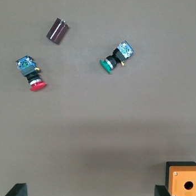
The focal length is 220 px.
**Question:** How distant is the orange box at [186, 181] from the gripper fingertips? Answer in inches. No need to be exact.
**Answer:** approximately 16 inches

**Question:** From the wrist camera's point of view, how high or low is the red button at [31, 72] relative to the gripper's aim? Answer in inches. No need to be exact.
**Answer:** up 4 inches

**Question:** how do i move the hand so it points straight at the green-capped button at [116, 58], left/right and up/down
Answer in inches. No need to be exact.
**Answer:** right 1 inch, up 6 inches

